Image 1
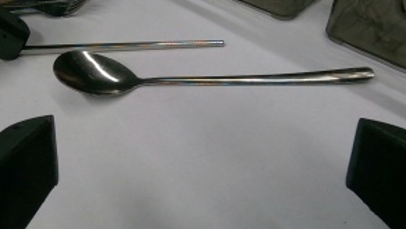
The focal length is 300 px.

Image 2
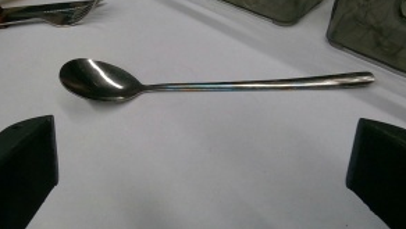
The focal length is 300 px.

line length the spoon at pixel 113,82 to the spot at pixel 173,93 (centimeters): 4
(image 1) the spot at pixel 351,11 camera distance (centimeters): 18
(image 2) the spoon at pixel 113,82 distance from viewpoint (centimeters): 18
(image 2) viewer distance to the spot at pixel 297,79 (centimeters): 18
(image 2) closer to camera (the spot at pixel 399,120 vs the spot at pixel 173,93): spot at pixel 399,120
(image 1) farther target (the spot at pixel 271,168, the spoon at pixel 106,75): spoon at pixel 106,75
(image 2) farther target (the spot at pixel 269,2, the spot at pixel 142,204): spot at pixel 269,2
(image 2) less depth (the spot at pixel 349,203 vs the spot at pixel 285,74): spot at pixel 349,203
